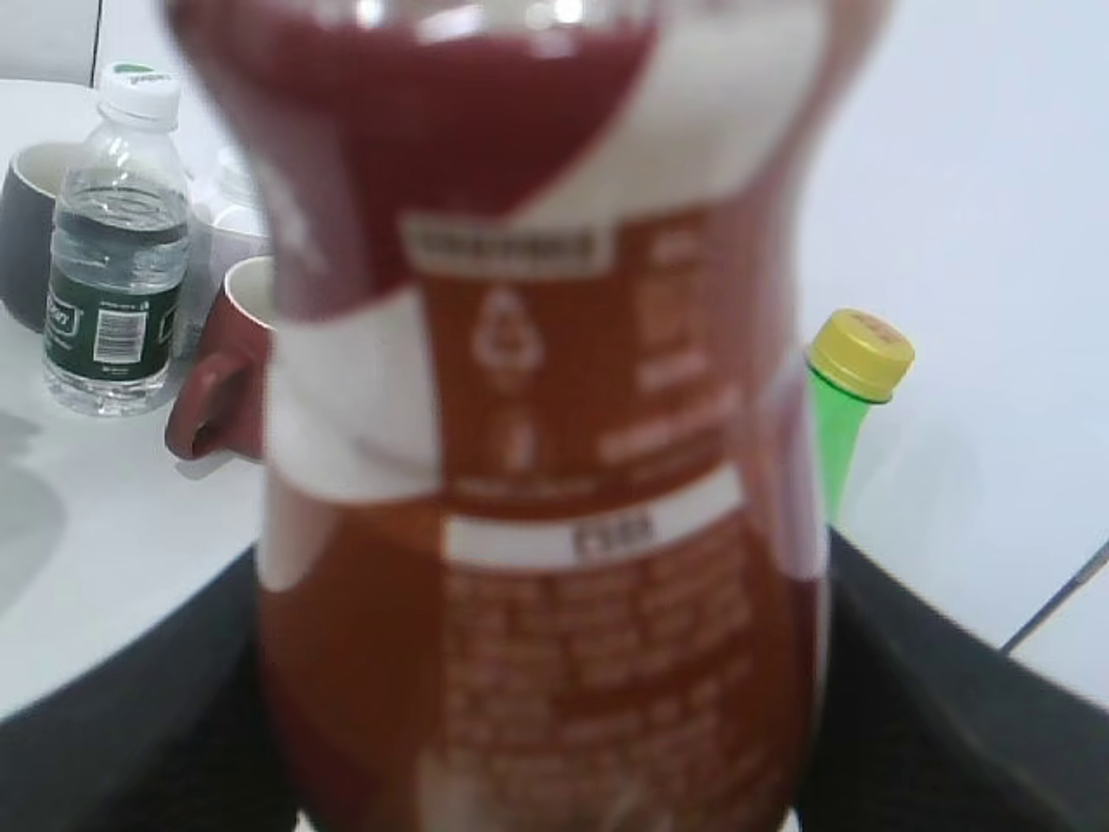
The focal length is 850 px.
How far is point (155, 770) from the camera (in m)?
0.06
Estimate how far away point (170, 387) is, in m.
0.55
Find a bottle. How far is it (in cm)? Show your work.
Position in the image: (122, 217)
Edge pixels: (105, 415), (135, 65)
Size in pixels = √((135 − 105)² + (415 − 65)²) = 351 px
True size ≈ 20.4 cm
Depth = focal length × true size ÷ size in pixels = 850 × 20.4 ÷ 351 = 49.4 cm
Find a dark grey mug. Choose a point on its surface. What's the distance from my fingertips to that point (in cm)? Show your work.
Where the fingertips would meet: pixel (550, 562), depth ≈ 12.1 cm
Dark grey mug: pixel (37, 172), depth ≈ 52.9 cm
Forward = object depth − fingertip depth = 52.9 − 12.1 = 40.8 cm
Right of the fingertips ≈ -32.0 cm
Down from the fingertips ≈ -15.6 cm
Straight-line distance = √(forward² + right² + down²) = √(40.8² + (-32.0)² + (-15.6)²) = 54.1 cm
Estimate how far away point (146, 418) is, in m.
0.53
